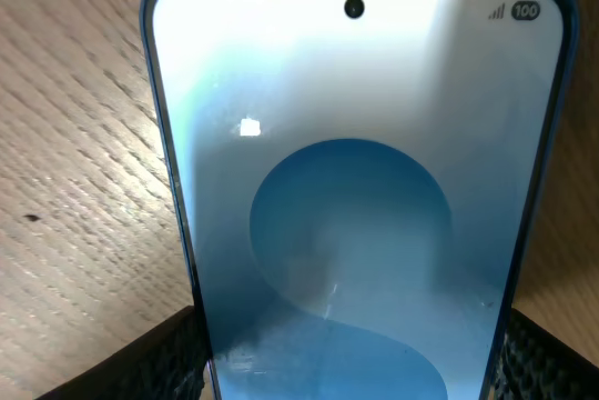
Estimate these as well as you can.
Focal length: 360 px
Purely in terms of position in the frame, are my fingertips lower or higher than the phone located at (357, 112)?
In the frame, the fingertips appear lower than the phone located at (357, 112).

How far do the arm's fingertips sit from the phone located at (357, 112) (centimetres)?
The gap is 5.6 centimetres.

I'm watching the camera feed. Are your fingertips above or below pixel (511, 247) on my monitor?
The fingertips appear below pixel (511, 247) in the shot.

